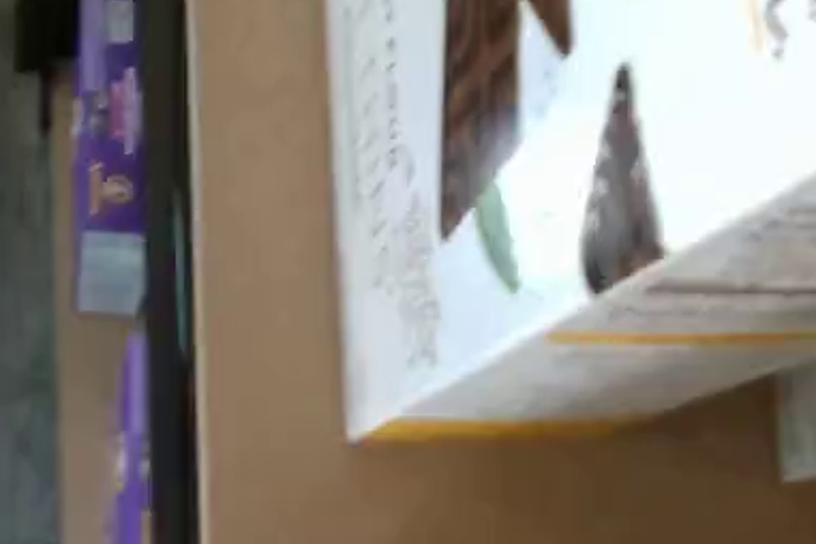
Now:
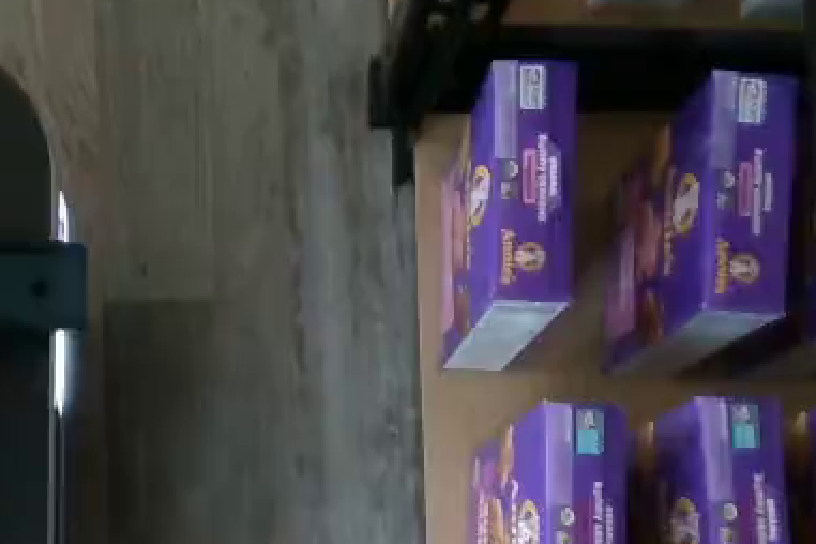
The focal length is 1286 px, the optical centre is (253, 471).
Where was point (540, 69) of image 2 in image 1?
[129, 3]
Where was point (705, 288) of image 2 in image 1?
hidden
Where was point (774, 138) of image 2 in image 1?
hidden
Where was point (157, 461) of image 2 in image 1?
out of view
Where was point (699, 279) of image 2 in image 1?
hidden
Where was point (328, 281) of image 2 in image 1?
out of view
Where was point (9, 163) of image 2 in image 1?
out of view
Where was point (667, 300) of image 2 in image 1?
hidden
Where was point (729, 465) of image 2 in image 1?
hidden
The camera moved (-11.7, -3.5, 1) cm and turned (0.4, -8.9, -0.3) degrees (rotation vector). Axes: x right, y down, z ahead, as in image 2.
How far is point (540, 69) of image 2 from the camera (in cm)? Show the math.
Same point in image 1: (129, 3)
Lens distortion: small
Corrected for the turn = (129, 3) rotated by (-0.4, 8.9, 0.3) degrees = (332, 14)
Disparity in x = 332 - 540 = -208 px
Pixels from centre = 332 - 253 = 79 px
Depth = (focal length * move right - pixels from centre * move ahead) / disparity = (1286 * (-11.7) - 79 * 1) / (-208) = (-15046.2 - 79) / (-208) = -15125.2 / (-208) = 72.7 cm
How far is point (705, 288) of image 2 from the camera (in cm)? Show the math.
Same point in image 1: hidden, so can't triangulate
Depth: about 73.8 cm
